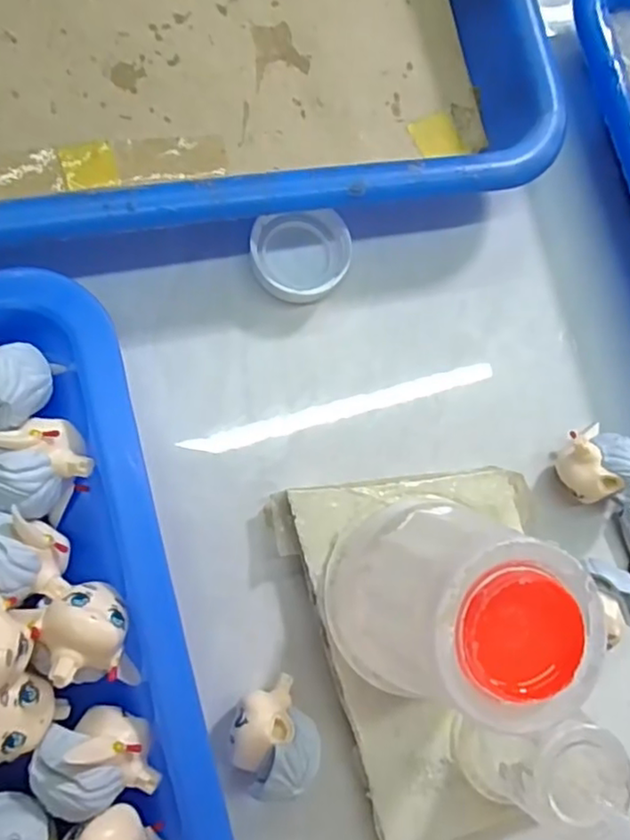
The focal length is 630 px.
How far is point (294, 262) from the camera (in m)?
0.190
